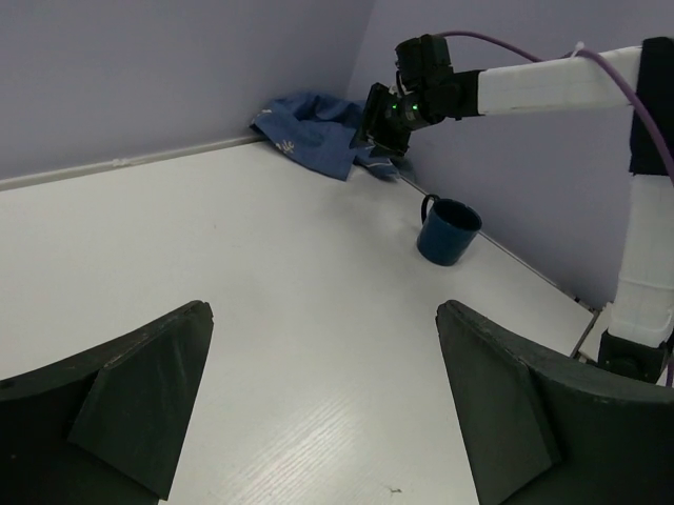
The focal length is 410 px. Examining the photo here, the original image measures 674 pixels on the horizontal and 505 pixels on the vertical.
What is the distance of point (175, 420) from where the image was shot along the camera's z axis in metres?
0.12

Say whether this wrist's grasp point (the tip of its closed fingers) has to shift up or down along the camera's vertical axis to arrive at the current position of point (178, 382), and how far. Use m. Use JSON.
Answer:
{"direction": "down", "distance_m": 0.020}

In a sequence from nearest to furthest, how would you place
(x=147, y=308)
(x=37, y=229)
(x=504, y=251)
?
(x=147, y=308)
(x=37, y=229)
(x=504, y=251)

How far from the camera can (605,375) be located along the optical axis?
76 mm

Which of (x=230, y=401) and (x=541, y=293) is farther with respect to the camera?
(x=541, y=293)

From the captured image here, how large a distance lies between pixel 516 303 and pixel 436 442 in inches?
12.93

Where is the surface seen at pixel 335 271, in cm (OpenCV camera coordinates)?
(-0.7, 2.0, 62.6)

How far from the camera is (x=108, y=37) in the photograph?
56.9cm

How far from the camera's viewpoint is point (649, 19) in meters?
0.60

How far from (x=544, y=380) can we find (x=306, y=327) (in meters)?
0.47

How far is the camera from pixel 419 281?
0.67m

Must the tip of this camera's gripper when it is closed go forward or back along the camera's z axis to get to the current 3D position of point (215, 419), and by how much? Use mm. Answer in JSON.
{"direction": "forward", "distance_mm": 265}

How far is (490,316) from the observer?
0.66 meters

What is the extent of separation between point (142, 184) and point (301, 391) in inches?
16.65

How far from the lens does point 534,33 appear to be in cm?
70.4

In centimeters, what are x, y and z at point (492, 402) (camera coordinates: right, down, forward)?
(3.6, 3.4, 9.6)

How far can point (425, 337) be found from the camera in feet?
1.91

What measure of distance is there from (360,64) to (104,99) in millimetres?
572

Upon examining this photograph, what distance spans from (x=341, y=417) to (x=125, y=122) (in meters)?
0.57

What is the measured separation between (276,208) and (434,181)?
40.4cm

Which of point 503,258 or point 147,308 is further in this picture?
point 503,258

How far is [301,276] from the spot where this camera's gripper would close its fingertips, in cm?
45.0

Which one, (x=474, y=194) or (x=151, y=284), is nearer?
(x=151, y=284)

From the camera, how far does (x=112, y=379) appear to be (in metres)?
0.09

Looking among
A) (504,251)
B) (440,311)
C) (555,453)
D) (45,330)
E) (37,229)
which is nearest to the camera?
(555,453)

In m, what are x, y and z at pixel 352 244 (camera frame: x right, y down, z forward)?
(0.020, -0.023, 0.687)

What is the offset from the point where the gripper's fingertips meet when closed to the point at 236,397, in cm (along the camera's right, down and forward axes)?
(-10.5, 13.2, 28.8)
